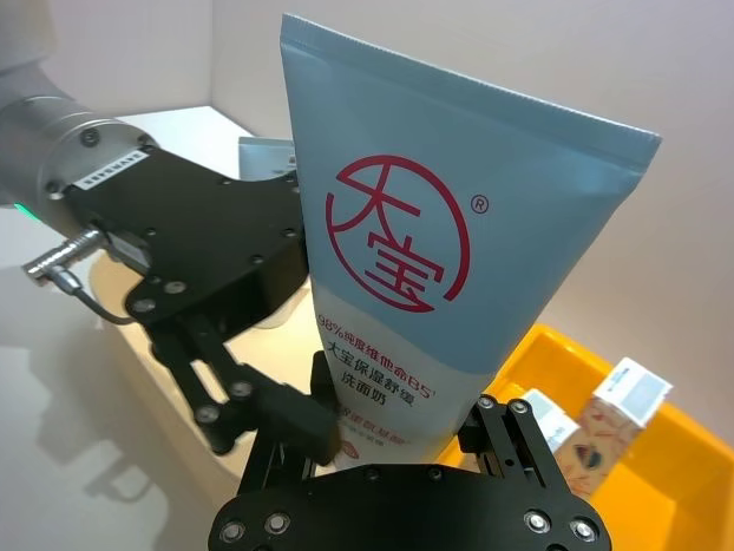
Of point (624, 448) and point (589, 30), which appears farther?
point (589, 30)

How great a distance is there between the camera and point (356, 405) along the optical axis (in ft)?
0.494

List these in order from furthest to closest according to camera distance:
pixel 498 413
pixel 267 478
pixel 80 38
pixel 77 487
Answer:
1. pixel 80 38
2. pixel 77 487
3. pixel 498 413
4. pixel 267 478

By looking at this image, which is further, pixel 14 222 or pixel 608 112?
pixel 14 222

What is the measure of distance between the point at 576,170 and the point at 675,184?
0.381 metres

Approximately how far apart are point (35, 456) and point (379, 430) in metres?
0.284

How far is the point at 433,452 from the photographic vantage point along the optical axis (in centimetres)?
15.1

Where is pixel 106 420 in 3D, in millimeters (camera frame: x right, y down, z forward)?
(-189, 105, 333)

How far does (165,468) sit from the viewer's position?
1.036 ft

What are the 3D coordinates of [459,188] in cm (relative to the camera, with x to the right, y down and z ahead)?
(1.9, -1.7, 9.3)

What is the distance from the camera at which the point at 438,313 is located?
0.113 meters

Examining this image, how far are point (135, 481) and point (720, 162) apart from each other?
49.0 cm

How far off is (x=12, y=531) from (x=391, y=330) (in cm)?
29.9

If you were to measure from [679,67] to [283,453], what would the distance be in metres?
0.405

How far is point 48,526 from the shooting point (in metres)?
0.280

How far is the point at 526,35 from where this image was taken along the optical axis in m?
0.418

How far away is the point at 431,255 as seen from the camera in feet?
0.344

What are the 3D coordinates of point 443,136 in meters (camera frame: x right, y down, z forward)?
(0.015, -0.027, 0.090)

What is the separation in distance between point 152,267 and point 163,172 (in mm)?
39

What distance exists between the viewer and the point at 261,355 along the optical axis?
1.320 feet

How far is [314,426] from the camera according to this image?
0.454ft

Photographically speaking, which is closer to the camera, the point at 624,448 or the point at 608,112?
the point at 624,448

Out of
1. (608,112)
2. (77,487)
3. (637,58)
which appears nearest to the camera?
(77,487)
